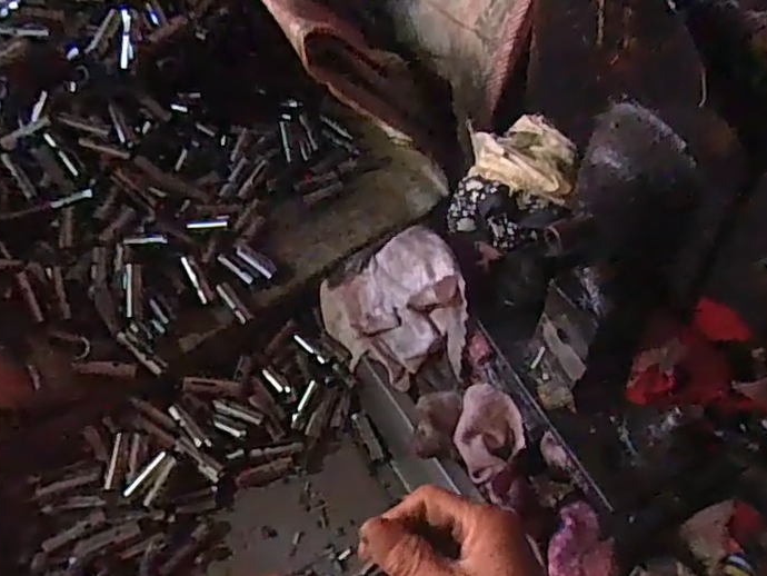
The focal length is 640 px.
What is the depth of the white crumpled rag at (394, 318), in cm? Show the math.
Endpoints: (404, 229), (404, 392)
Actual span ≈ 11.8 cm
Span in the image = 392 - 229 = 163 px
Depth = focal length × actual span / span in the image = 640 × 11.8 / 163 = 46.3 cm
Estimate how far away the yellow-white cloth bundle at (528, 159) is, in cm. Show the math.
Endpoints: (469, 171), (574, 170)
Actual span ≈ 6.4 cm
Span in the image = √((574 - 469)² + (171 - 170)²) = 105 px
Depth = focal length × actual span / span in the image = 640 × 6.4 / 105 = 39.0 cm
